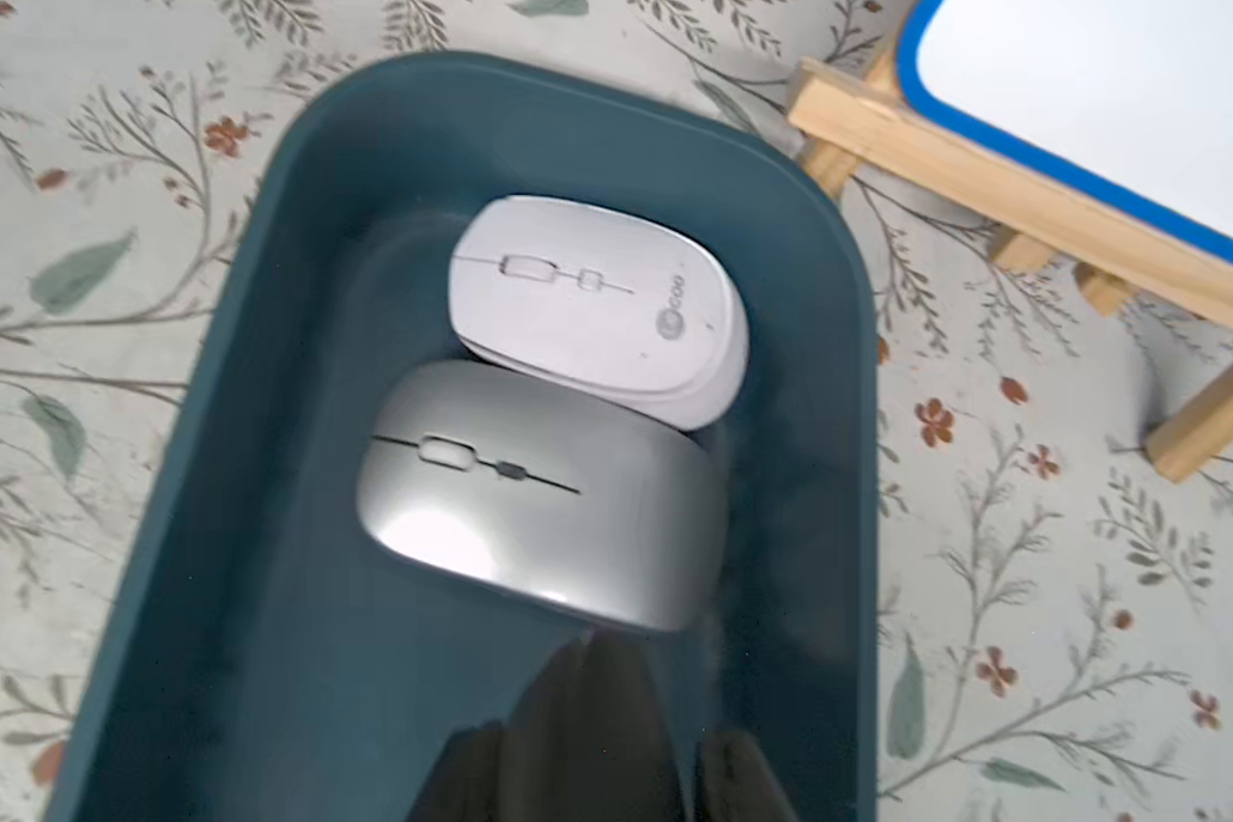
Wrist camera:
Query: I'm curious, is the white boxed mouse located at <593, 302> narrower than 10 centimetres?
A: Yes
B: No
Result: A
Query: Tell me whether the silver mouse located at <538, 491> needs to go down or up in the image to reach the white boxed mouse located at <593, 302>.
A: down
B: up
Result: B
